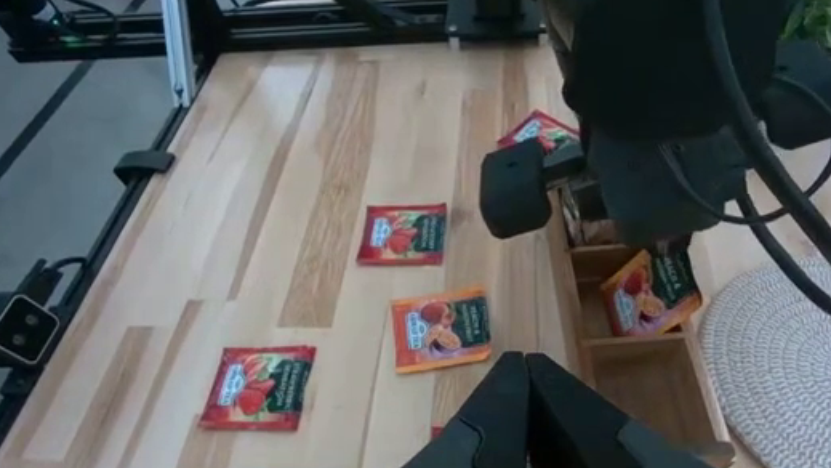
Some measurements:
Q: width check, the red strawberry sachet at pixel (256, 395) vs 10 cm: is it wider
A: no
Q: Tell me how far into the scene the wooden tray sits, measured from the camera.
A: 36.6 cm
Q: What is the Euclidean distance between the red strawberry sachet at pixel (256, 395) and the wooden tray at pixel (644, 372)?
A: 28.1 cm
